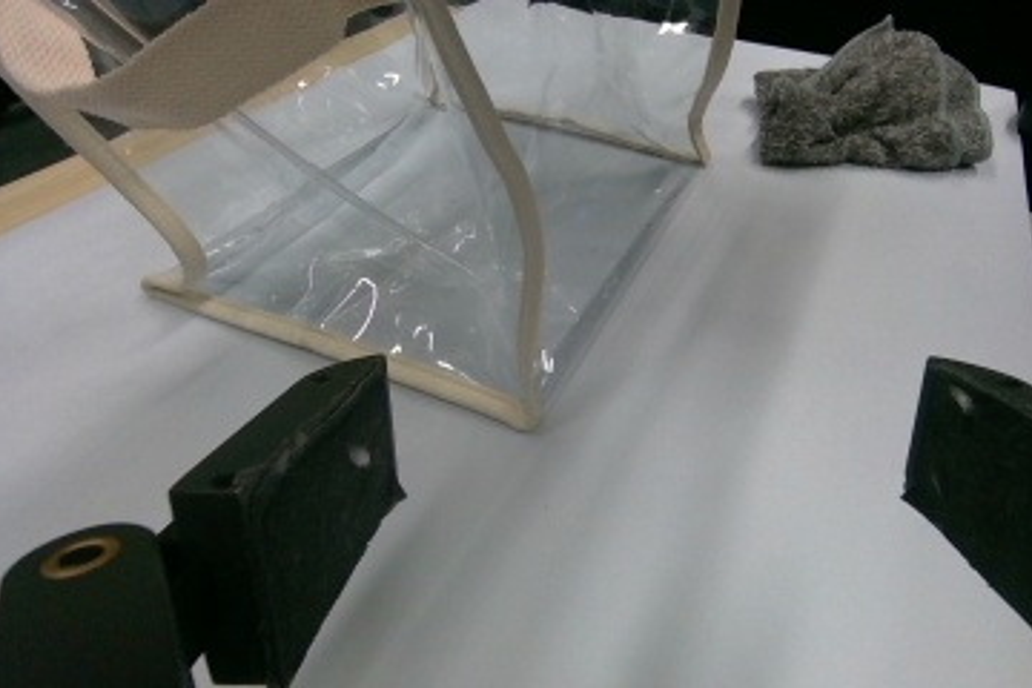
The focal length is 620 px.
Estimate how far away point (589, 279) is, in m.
0.317
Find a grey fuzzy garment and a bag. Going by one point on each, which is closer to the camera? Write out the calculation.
Grey fuzzy garment: pixel (881, 110), depth ≈ 41.5 cm
Bag: pixel (417, 179), depth ≈ 37.4 cm
Comparison: 37.4 < 41.5
Closer to the camera: bag
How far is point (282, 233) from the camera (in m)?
0.328
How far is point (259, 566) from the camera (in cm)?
6.1
